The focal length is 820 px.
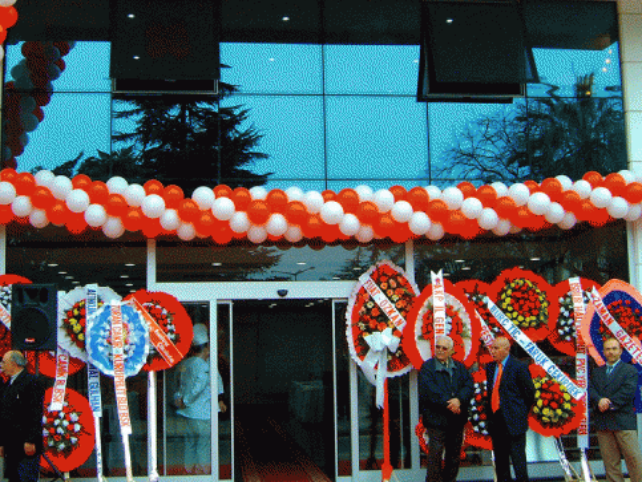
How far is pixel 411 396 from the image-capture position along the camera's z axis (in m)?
9.64

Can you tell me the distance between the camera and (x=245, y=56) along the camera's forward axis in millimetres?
9927

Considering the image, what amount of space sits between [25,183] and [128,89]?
1859 mm

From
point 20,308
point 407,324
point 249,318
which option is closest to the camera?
point 20,308

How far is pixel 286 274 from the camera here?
376 inches

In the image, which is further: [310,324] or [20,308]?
[310,324]

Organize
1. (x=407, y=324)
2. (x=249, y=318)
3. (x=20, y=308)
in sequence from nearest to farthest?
1. (x=20, y=308)
2. (x=407, y=324)
3. (x=249, y=318)

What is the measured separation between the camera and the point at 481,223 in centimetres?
929

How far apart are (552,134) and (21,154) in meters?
6.38

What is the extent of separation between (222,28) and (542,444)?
248 inches

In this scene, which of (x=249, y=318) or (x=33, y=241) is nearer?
(x=33, y=241)

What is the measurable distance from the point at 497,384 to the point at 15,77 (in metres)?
6.51

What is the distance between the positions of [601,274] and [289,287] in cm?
391

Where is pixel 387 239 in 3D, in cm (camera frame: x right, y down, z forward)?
(78, -1, 975)

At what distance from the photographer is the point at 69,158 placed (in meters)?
9.41

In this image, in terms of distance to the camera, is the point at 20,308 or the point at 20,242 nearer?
the point at 20,308

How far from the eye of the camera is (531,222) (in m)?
9.43

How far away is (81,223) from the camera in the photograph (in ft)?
28.5

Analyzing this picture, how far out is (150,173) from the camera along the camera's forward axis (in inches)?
373

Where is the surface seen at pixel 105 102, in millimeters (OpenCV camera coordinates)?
(-2540, -1628, 9612)

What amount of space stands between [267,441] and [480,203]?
5.80m

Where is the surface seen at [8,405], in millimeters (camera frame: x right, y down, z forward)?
(-2838, 1497, 7292)

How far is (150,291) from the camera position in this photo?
9123mm
